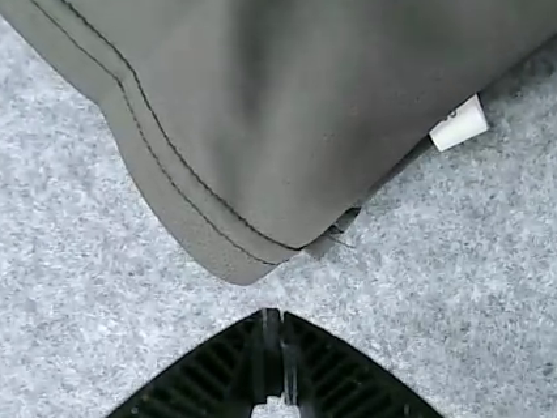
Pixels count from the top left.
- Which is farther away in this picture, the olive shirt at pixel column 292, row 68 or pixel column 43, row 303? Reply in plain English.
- My answer is pixel column 43, row 303.
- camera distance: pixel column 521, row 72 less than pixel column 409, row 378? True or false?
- true
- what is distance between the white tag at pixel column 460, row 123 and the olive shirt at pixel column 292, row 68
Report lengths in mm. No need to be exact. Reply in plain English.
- Just about 47 mm.
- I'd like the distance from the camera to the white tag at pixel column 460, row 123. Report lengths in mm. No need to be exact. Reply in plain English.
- That's 156 mm.
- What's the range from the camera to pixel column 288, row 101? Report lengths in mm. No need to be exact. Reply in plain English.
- 162 mm or so.
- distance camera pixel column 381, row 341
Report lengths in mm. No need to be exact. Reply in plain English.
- It's about 186 mm away.
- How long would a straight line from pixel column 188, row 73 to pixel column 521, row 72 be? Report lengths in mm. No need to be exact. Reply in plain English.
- The distance is about 89 mm.
